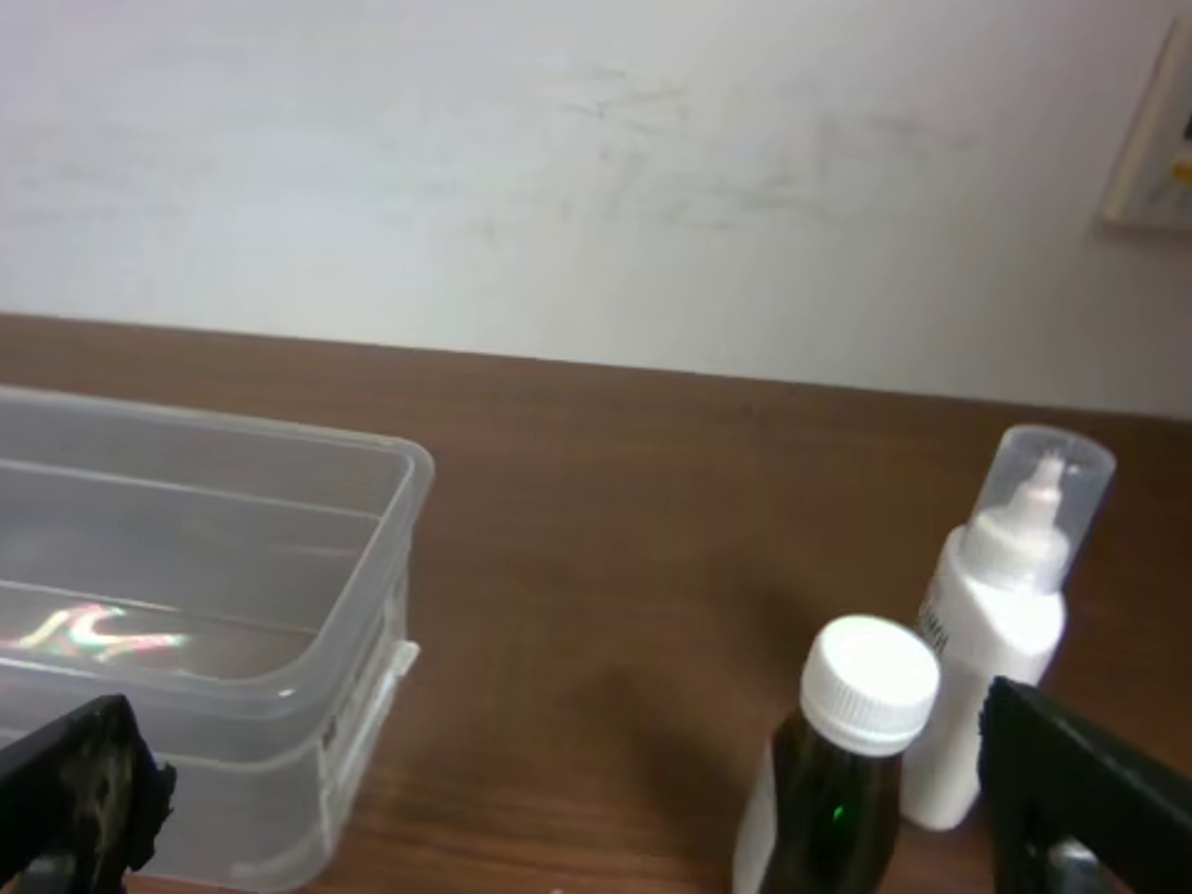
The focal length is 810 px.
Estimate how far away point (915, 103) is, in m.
0.519
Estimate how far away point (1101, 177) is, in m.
0.528
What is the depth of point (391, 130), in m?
0.561
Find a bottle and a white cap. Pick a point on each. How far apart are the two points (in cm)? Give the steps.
Bottle: pixel (815, 843), depth ≈ 20.3 cm
White cap: pixel (870, 679), depth ≈ 18.9 cm
Gap across the image ≈ 4.7 cm
Depth gap = 20.3 − 18.9 = 1.4 cm
Straight-line distance = √(gap across the image² + depth gap²) = √(4.7² + 1.4²) = 4.9 cm
